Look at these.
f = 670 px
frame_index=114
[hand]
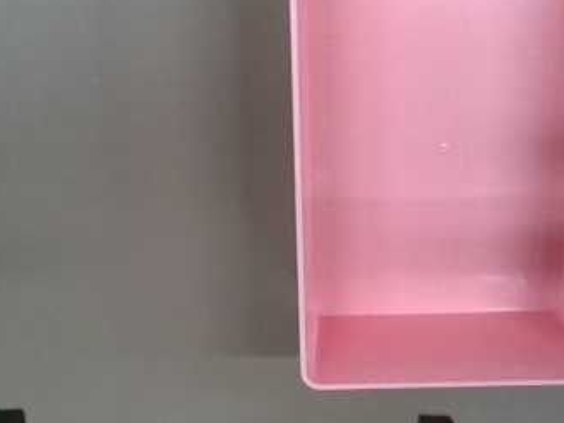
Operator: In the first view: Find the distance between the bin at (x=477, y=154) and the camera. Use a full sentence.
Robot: The z-distance from the camera to the bin at (x=477, y=154) is 0.549 m.
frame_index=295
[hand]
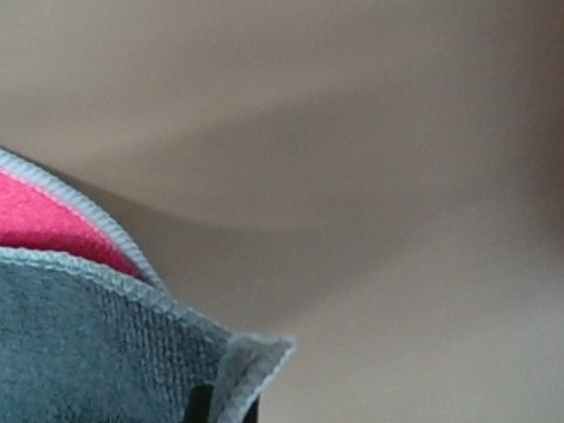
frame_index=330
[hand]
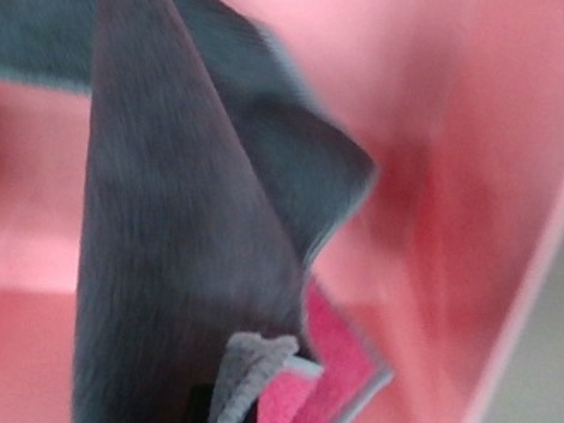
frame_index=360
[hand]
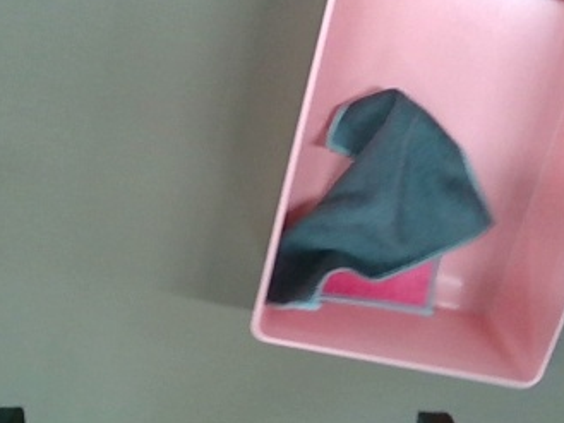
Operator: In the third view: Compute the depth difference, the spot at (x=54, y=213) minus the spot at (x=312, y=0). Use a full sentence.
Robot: How much farther the spot at (x=54, y=213) is than the spot at (x=312, y=0) from the camera: 0.057 m.
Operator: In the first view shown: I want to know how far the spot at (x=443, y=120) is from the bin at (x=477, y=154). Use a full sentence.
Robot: Measured point to point, the spot at (x=443, y=120) and the bin at (x=477, y=154) are 0.041 m apart.
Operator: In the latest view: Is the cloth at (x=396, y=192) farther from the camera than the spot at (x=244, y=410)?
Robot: No
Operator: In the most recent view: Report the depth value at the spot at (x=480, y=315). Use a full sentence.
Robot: Along the camera's viewing axis, the spot at (x=480, y=315) is 0.640 m out.
